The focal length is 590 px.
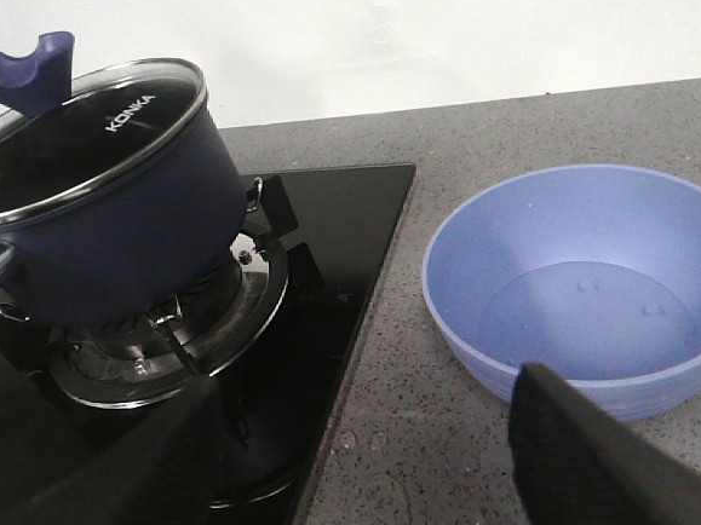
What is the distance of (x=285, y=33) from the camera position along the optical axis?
0.572 meters

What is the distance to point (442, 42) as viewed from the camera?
0.537m

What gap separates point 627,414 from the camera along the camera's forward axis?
0.238 m

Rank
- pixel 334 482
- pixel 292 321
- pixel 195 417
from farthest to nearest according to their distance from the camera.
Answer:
pixel 292 321, pixel 334 482, pixel 195 417

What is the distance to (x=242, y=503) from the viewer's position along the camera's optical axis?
304mm

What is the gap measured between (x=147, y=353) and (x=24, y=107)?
16.0cm

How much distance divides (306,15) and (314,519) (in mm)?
442

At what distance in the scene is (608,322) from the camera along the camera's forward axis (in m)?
0.316

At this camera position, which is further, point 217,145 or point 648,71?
point 648,71

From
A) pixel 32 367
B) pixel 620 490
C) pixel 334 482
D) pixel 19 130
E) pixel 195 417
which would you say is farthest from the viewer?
pixel 32 367

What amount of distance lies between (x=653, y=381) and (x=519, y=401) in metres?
0.136

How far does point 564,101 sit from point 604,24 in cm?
6.7

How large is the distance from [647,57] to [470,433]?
0.377m

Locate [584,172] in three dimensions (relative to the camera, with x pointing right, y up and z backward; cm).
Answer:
(13.0, 5.0, -32.6)

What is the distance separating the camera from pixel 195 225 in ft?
1.101

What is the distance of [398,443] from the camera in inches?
12.24

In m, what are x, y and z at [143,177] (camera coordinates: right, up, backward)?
(-0.102, 0.042, -0.298)

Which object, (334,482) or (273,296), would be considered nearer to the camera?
(334,482)

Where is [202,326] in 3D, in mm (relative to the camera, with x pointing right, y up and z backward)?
(-95, -41, -387)

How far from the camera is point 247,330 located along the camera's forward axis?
0.389m

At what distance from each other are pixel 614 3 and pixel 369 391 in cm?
37.5

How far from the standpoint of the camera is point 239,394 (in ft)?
1.181
